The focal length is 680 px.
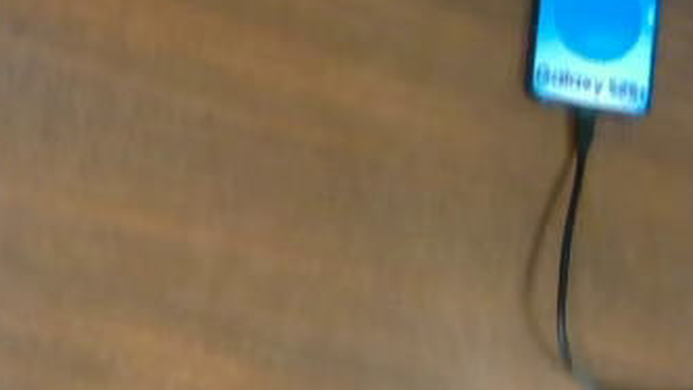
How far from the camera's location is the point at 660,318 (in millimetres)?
406

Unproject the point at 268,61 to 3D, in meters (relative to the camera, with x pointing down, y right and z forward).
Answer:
(-0.070, -0.042, 0.365)

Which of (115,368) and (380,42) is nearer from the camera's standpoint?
(115,368)

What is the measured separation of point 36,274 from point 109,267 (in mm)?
35

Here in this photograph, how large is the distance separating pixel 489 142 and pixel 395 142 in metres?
0.055

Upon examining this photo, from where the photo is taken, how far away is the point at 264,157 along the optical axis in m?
0.355

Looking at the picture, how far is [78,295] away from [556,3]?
1.004ft

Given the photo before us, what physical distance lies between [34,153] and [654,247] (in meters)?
0.347

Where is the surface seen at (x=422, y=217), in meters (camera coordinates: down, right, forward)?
(0.013, 0.040, 0.374)

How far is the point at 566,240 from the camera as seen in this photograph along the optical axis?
395mm

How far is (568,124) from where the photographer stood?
408 mm

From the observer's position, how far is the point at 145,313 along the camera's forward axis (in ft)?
1.063

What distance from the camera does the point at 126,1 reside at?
1.145 feet

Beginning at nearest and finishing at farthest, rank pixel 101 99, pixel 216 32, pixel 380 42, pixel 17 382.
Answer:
pixel 17 382 < pixel 101 99 < pixel 216 32 < pixel 380 42

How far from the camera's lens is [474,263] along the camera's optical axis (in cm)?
37.9

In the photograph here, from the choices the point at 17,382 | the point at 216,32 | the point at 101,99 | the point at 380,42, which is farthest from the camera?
the point at 380,42

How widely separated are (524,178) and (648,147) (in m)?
0.083

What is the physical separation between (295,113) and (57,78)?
122 millimetres

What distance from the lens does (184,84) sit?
350 mm

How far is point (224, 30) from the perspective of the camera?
0.361 meters

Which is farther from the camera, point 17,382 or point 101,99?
point 101,99

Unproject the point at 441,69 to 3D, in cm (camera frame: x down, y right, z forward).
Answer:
(-6.8, 5.1, 39.2)

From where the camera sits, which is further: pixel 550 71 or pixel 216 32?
pixel 550 71
